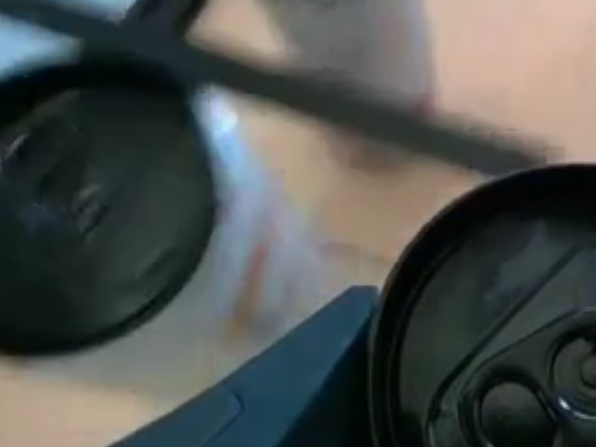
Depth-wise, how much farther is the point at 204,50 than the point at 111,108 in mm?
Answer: Around 23 mm, I think.
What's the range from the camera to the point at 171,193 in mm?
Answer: Around 134 mm.
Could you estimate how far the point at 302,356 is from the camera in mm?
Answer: Estimated at 84 mm.
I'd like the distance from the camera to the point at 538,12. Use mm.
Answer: Depth: 350 mm.
